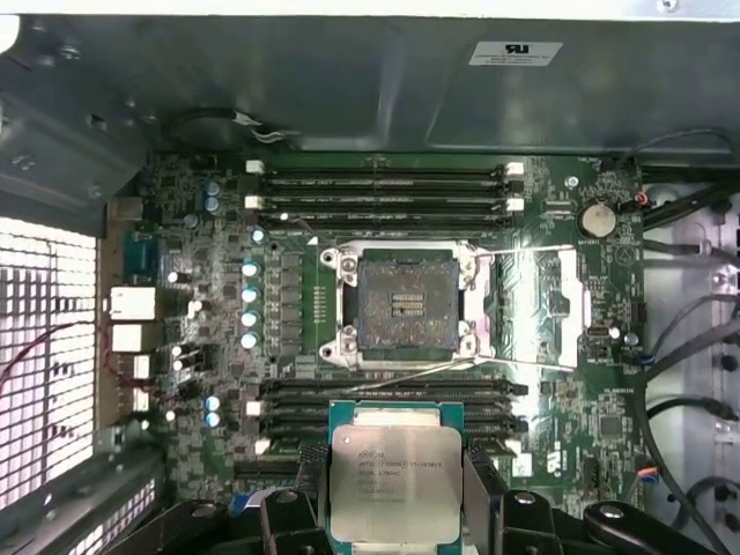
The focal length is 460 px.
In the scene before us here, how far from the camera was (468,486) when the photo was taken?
0.14 metres

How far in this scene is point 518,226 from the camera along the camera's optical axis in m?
0.26

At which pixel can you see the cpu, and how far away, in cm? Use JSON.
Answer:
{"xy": [393, 479], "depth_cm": 15.0}

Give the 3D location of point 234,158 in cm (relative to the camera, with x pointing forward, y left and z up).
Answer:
(27.3, 8.0, 7.3)

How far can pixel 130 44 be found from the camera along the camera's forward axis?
0.15 meters

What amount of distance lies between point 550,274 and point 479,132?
95 mm

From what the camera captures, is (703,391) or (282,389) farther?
(703,391)

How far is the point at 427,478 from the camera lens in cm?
15.0

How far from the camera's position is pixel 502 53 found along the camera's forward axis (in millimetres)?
165

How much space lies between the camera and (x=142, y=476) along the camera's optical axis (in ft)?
0.80

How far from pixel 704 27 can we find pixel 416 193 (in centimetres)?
15.7

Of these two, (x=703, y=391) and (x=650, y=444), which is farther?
(x=703, y=391)

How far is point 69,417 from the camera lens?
0.21m

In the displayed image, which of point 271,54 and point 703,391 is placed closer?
point 271,54

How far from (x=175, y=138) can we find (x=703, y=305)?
33.5cm

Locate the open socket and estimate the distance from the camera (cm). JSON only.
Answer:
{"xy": [405, 303], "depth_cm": 27.0}

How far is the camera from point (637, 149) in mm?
248

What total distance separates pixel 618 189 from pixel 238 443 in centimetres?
27.3

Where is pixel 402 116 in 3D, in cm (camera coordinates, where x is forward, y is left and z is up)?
(22.5, -1.7, 8.2)
